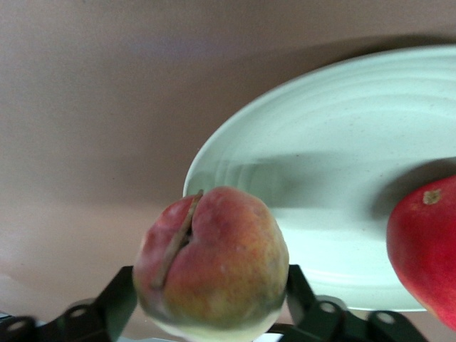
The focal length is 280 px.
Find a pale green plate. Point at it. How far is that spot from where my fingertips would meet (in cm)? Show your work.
Where the fingertips would meet: pixel (211, 272), depth ≈ 16.4 cm
Pale green plate: pixel (342, 178), depth ≈ 16.2 cm
Ahead = object depth - fingertip depth = 16.2 - 16.4 = -0.2 cm
Right of the fingertips ≈ 7.7 cm
Down from the fingertips ≈ -5.6 cm
Distance = sqrt(ahead^2 + right^2 + down^2) = sqrt((-0.2)^2 + 7.7^2 + (-5.6)^2) = 9.5 cm
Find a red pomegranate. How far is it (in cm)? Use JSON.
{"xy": [427, 246], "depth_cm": 12.7}
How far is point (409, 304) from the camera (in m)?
0.22
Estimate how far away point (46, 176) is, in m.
0.23
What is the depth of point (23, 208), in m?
0.28
